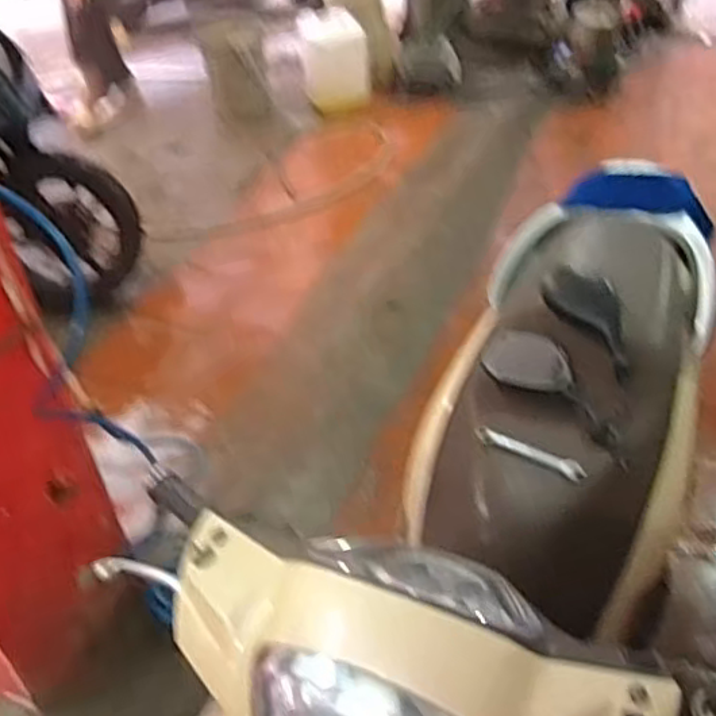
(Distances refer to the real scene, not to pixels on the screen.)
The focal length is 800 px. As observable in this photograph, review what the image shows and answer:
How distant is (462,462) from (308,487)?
91.0 cm

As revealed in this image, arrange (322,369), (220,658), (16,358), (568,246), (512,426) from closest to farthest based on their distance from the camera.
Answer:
(220,658) < (512,426) < (16,358) < (568,246) < (322,369)

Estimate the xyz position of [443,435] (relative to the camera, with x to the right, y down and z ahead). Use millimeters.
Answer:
(140, 126, 1283)

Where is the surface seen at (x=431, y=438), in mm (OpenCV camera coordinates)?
(122, 133, 1309)

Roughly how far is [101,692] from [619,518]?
3.279ft

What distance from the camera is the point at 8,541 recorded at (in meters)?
1.391

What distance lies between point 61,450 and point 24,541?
169mm

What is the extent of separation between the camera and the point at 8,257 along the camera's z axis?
48.72 inches

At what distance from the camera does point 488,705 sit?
56.0cm

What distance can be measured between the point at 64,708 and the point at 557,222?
4.238 ft

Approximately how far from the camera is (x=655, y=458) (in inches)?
43.82

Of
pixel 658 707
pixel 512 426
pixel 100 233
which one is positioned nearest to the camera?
pixel 658 707

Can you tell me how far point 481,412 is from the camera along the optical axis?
1.184 m

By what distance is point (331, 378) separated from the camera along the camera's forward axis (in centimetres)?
225.6

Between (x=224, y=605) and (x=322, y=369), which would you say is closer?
(x=224, y=605)

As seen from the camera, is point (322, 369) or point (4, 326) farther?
point (322, 369)

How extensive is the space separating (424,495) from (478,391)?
18.7cm

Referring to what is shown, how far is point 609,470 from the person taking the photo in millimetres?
1075

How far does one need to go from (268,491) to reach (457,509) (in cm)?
105.6

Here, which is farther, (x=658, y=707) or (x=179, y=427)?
(x=179, y=427)

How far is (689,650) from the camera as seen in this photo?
171.3cm

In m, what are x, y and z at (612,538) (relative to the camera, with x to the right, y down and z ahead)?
(0.354, 0.250, 1.078)

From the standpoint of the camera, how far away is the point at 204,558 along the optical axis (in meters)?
0.685
